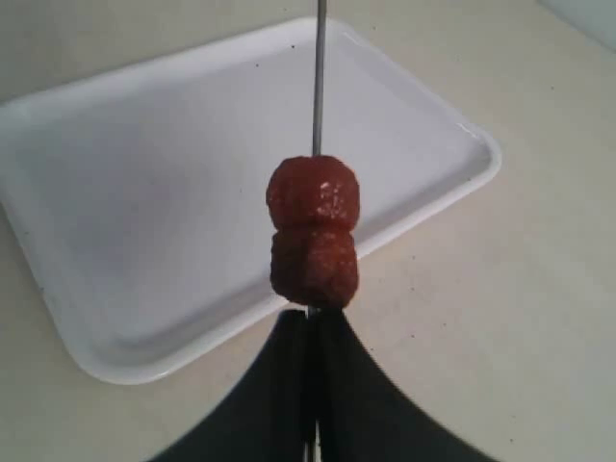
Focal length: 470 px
closer to camera: the spot at pixel (490, 24) or the spot at pixel (155, 246)? The spot at pixel (155, 246).
Measure the straight-line distance from the spot at pixel (155, 246) to the spot at pixel (547, 367). Approx. 19.2 cm.
Which is closer to the camera if you compare the spot at pixel (425, 366) and the spot at pixel (277, 353)? The spot at pixel (277, 353).
Looking at this photo, what's the depth of the spot at pixel (547, 367)? Approx. 21.8 cm.
Which is nearer to us in this shot, the spot at pixel (546, 280) or the spot at pixel (197, 407)? The spot at pixel (197, 407).
